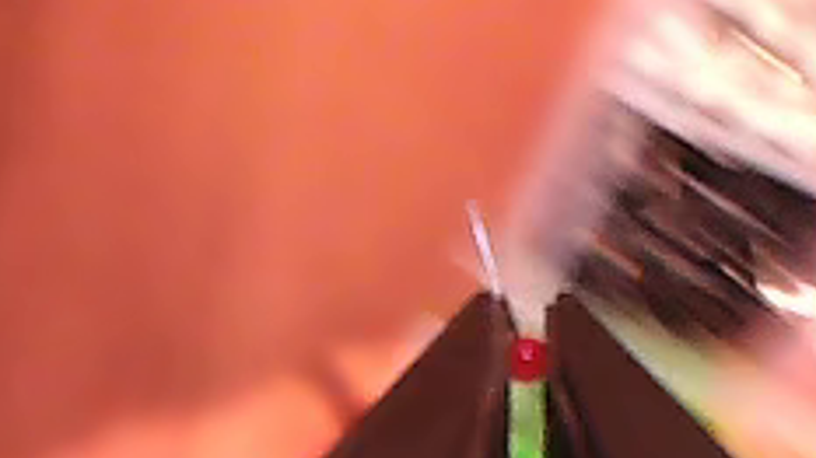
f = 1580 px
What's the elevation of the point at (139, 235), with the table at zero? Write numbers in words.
Zero centimetres

